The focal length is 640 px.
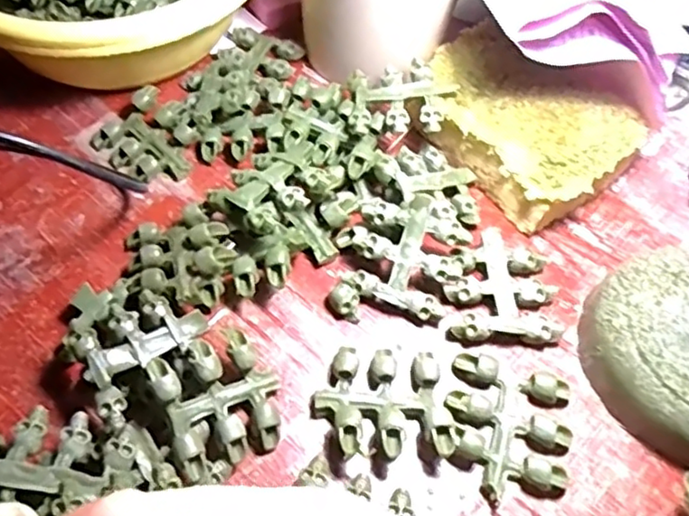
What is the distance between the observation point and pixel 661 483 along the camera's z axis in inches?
12.75

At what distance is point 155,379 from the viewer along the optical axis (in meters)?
0.288

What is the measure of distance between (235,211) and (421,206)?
10.2cm

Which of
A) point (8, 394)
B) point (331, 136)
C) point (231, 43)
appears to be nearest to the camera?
point (8, 394)

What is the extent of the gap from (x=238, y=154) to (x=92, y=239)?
10.2 centimetres

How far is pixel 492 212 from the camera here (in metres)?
0.395

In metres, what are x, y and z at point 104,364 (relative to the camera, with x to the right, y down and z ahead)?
(-0.112, 0.050, 0.292)

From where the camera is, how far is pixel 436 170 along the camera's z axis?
1.270ft

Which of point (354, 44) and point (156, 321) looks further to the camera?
point (354, 44)

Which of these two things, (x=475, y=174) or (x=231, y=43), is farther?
(x=231, y=43)

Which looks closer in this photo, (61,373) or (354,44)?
(61,373)

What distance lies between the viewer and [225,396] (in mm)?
307

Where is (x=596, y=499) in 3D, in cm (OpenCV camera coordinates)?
(11.2, 10.8, 31.8)

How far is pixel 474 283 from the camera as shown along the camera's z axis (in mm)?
355

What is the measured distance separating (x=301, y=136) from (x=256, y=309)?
0.355 ft

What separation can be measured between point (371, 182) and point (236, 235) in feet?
0.311

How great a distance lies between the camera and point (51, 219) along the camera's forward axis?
0.365 metres

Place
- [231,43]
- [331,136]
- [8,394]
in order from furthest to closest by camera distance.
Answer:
[231,43], [331,136], [8,394]

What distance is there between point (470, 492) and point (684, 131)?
0.280m

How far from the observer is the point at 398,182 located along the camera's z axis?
36.8 centimetres

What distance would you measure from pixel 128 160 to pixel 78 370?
136 mm

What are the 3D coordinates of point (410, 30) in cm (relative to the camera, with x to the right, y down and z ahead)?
(3.9, -13.9, 38.8)

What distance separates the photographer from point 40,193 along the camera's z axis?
1.225ft
